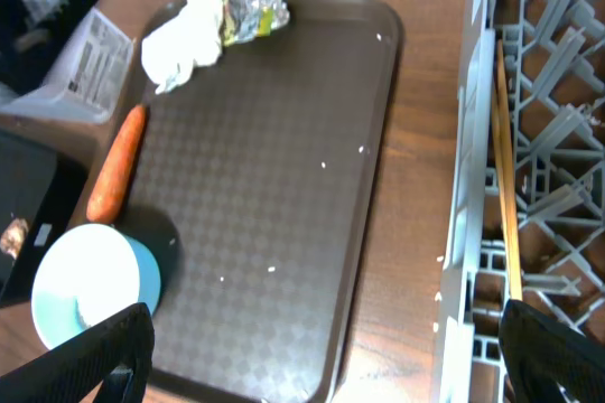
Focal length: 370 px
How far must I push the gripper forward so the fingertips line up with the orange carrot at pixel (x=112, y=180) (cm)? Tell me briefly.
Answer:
Still 28.0 cm.
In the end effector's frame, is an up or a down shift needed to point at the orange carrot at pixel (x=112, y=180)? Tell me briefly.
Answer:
Go down.
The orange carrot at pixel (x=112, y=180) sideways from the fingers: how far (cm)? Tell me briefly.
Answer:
It's 22.9 cm to the left.
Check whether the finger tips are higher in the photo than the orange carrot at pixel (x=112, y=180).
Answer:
No.
